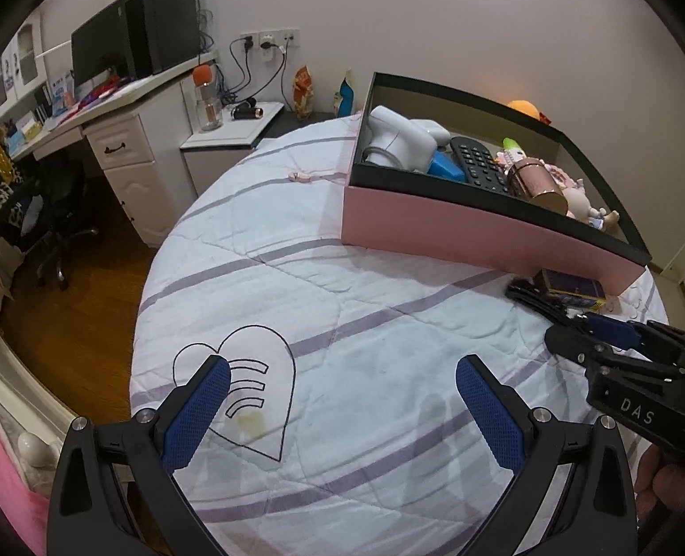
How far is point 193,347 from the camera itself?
0.409ft

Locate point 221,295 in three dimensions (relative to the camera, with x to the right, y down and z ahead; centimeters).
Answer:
(-6.8, 1.0, 14.3)

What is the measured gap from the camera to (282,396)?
11.6cm

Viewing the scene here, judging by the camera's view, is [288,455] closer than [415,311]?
Yes

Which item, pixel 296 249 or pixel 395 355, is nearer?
pixel 395 355

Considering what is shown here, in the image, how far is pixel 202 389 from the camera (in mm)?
83

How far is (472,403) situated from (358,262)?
10.3 centimetres

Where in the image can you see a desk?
(104, 133)

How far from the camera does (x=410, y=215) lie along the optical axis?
0.486 feet

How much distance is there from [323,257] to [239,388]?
0.290ft

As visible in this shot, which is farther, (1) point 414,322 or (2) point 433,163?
(2) point 433,163

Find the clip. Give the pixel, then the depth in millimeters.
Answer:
(532, 297), 154 millimeters

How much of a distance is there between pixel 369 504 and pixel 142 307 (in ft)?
0.552

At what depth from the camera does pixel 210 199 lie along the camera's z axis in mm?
193

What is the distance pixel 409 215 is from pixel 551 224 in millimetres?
94

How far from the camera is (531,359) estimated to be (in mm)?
132

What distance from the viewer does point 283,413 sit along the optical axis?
11.2 centimetres

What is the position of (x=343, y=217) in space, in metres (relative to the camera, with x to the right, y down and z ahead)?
(0.000, -0.035, 0.158)

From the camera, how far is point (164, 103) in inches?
24.33
